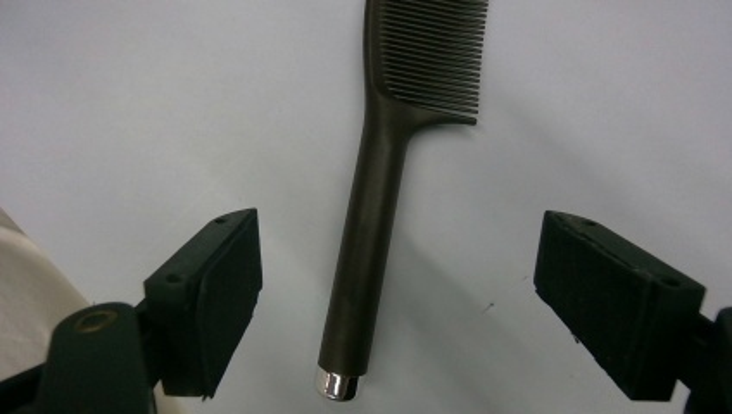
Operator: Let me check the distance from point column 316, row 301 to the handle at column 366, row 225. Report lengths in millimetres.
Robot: roughly 40 millimetres
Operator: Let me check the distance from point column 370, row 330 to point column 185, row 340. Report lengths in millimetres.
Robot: roughly 89 millimetres
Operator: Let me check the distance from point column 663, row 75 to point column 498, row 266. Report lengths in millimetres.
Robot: roughly 105 millimetres
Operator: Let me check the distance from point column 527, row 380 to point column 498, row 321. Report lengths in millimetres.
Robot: roughly 26 millimetres
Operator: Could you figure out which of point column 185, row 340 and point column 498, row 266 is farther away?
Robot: point column 498, row 266
